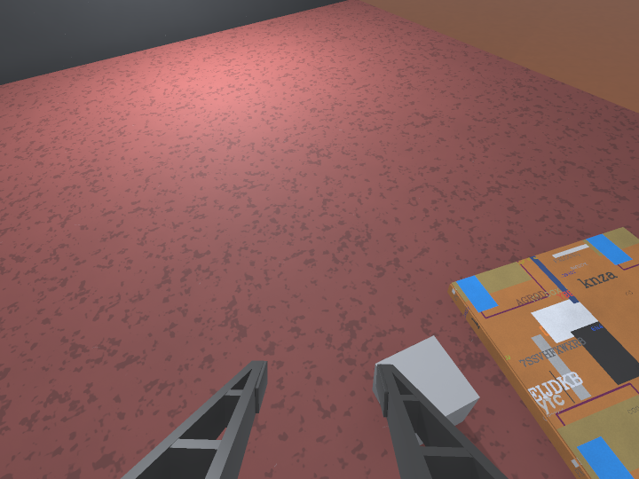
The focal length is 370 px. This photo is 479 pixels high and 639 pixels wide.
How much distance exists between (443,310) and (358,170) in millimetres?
192

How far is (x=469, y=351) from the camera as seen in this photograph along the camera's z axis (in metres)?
0.266

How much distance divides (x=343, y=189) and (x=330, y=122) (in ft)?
0.453

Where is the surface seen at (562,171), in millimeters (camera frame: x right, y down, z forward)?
(258, -72, 394)

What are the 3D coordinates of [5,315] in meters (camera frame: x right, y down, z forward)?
(-0.264, 0.064, 0.312)

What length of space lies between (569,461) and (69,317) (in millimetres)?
369

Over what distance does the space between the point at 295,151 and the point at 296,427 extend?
12.29 inches

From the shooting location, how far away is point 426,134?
18.01 inches

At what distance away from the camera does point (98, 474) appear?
0.227 metres

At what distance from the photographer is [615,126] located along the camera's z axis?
444mm

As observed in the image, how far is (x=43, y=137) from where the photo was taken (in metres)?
0.509

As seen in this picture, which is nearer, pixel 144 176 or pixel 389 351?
pixel 389 351

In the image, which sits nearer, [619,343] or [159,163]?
[619,343]

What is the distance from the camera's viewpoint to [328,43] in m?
0.677

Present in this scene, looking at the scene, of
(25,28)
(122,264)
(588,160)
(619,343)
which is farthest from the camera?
(25,28)

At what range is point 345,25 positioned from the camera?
73.8cm

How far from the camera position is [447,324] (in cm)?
28.1

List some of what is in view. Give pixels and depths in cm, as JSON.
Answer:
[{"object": "block", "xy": [434, 379], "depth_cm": 21.2}]
